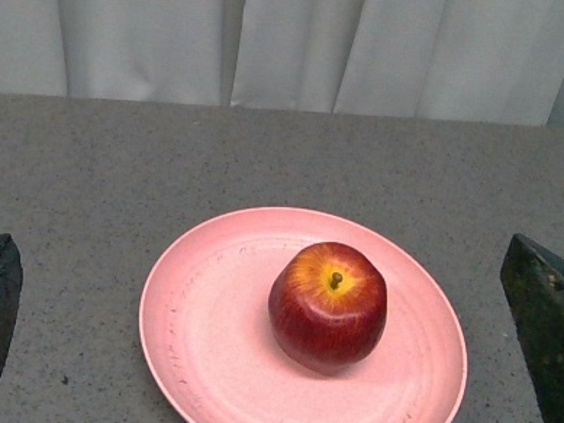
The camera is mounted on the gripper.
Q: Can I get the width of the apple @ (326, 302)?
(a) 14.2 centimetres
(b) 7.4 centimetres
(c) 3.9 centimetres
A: b
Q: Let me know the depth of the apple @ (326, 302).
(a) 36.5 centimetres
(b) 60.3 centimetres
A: a
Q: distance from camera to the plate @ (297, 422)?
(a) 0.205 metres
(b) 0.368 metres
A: b
